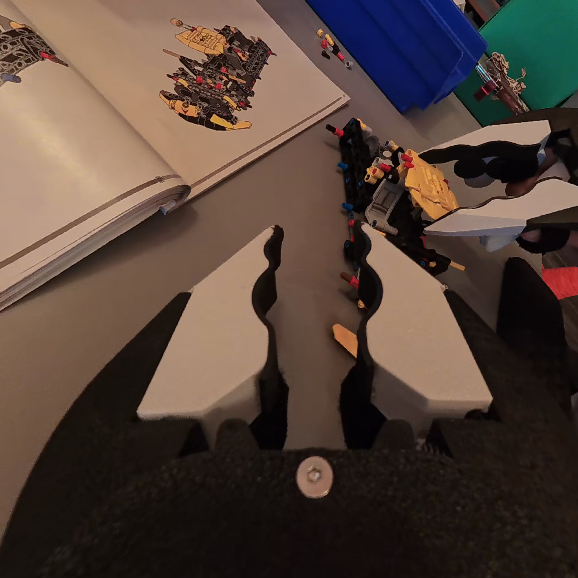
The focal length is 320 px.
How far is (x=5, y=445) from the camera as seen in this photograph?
12.9 cm

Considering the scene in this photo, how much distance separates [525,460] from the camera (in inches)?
2.16

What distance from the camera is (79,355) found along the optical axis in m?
0.148

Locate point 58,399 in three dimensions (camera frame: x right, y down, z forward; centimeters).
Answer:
(-8.8, 4.1, 14.0)

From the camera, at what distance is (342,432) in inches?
7.62

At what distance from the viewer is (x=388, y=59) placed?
373 millimetres

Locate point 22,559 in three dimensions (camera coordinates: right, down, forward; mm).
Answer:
(-36, 37, 53)

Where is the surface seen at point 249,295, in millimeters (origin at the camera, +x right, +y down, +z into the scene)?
(-10, 1, 94)

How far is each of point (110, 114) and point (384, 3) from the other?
1.218 feet

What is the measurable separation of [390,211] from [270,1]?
31.0cm

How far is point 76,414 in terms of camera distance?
7.0 centimetres

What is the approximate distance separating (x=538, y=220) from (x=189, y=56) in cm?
28.4

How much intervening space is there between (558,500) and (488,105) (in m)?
0.957

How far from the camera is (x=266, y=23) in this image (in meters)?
0.316

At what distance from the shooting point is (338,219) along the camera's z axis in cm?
25.9

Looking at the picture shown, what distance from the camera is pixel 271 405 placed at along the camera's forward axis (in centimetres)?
16.5

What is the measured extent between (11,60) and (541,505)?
233 mm

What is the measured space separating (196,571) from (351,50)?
515mm

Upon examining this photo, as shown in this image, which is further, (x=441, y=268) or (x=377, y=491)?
(x=441, y=268)
